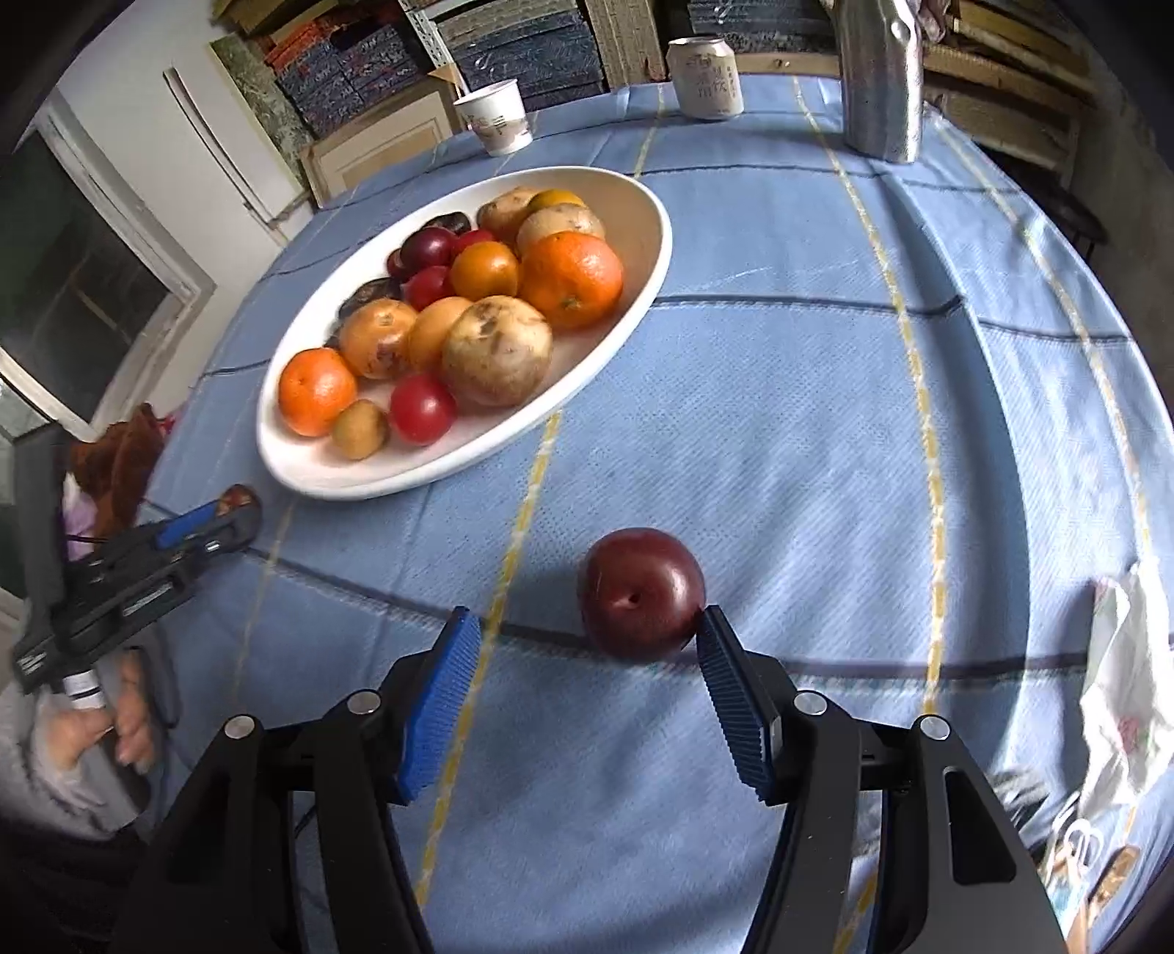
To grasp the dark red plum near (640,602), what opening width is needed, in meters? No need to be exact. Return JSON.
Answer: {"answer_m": 0.03}
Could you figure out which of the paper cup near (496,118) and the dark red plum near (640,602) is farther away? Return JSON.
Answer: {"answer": "paper cup"}
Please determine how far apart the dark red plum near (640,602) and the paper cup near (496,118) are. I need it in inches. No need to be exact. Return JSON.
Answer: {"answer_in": 20}
